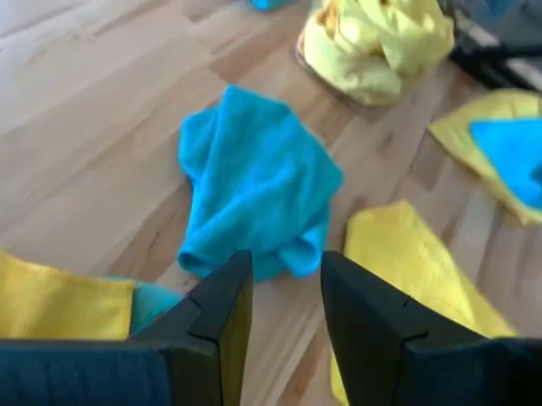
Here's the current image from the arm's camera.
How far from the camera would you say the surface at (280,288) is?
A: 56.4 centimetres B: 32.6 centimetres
B
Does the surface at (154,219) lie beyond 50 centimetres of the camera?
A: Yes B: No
B
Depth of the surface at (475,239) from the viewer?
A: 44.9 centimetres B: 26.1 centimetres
A
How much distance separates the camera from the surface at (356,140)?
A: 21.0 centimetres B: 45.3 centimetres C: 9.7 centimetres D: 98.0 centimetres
B
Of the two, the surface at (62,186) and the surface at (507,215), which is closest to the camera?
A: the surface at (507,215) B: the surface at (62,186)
B
